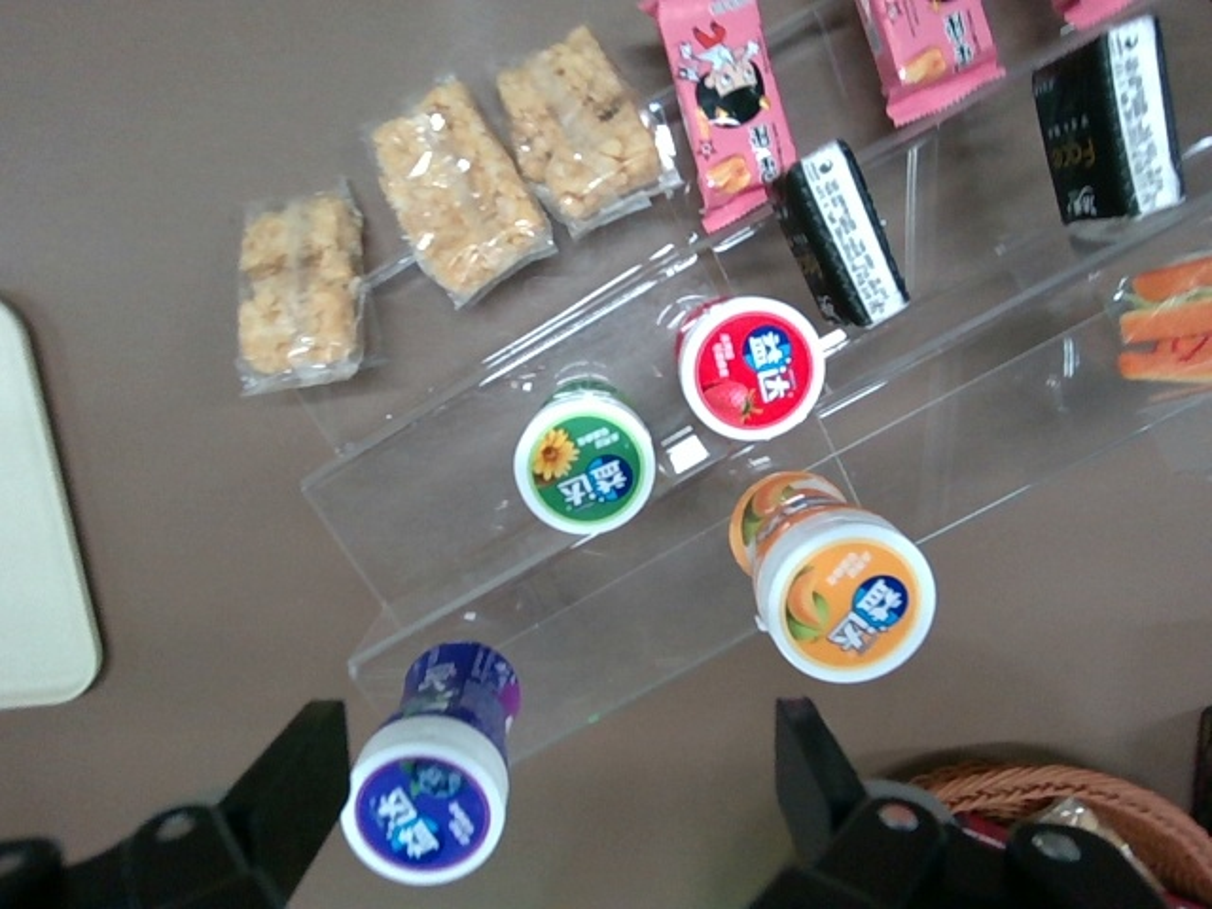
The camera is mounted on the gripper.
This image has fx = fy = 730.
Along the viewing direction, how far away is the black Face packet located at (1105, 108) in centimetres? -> around 29 cm
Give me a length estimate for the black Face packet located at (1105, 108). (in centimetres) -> around 7 cm
